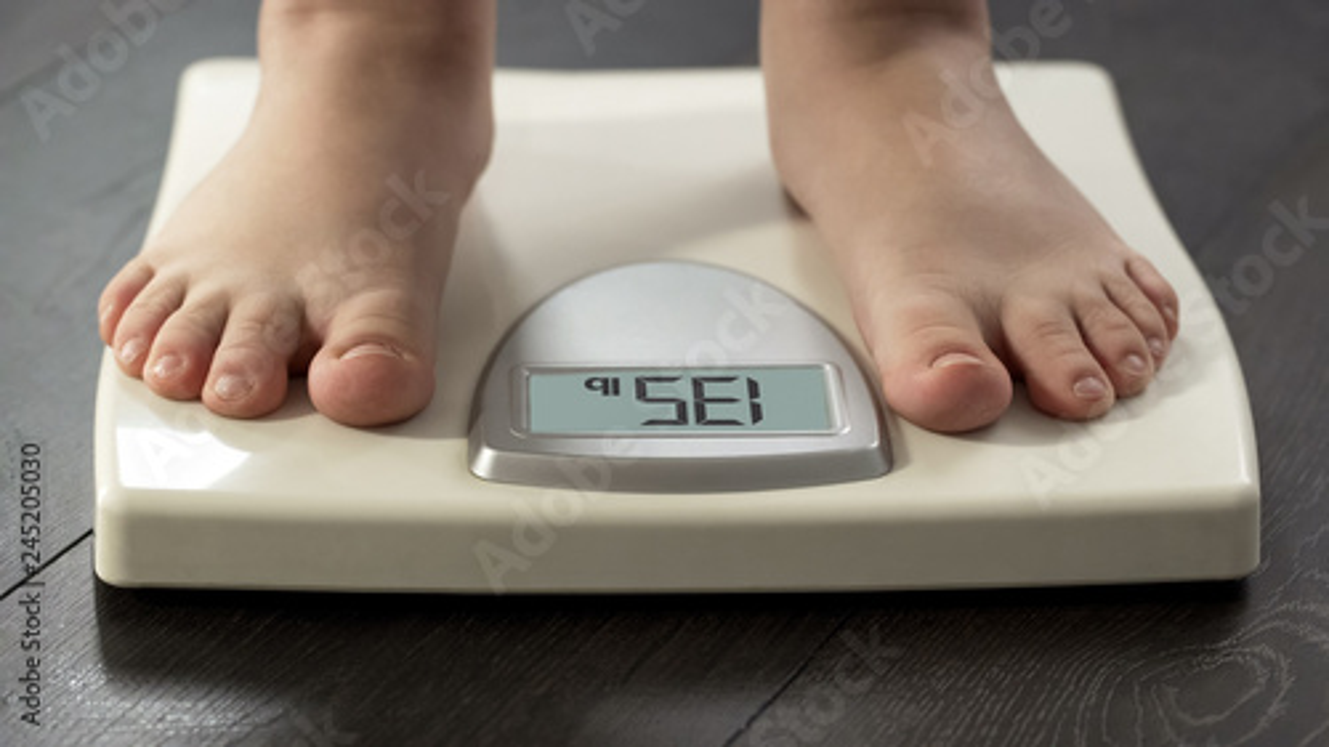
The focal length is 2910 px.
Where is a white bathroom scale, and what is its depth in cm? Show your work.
Position in the image: (679, 389)
Endpoints: (104, 397), (1237, 389)
Size in the image = √((1237 − 104)² + (397 − 389)²) = 1133 px
Actual size ≈ 29.1 cm
Depth = focal length × actual size ÷ size in the image = 2910 × 29.1 ÷ 1133 = 74.7 cm
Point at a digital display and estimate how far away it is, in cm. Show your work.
Position in the image: (681, 400)
Endpoints: (527, 402), (830, 400)
Size in the image = √((830 − 527)² + (402 − 400)²) = 303 px
Actual size ≈ 7.9 cm
Depth = focal length × actual size ÷ size in the image = 2910 × 7.9 ÷ 303 = 75.9 cm
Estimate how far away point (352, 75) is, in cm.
82.2
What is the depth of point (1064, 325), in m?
0.773
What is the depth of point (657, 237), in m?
0.837
